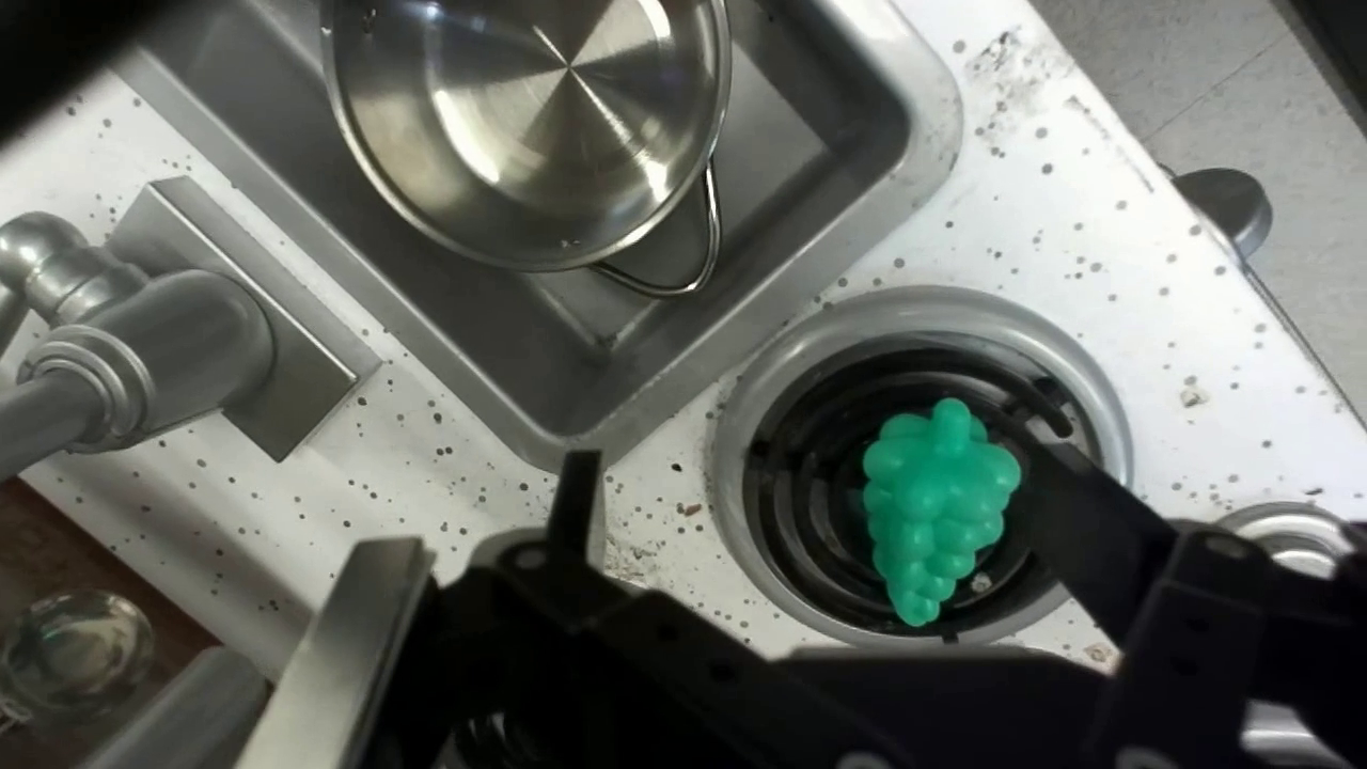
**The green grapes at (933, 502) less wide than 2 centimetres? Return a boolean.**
False

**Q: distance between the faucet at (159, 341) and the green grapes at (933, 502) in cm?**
I get 21.8 centimetres.

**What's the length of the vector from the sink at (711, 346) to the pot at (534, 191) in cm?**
8.9 centimetres or so.

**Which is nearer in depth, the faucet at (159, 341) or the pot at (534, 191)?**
That's the faucet.

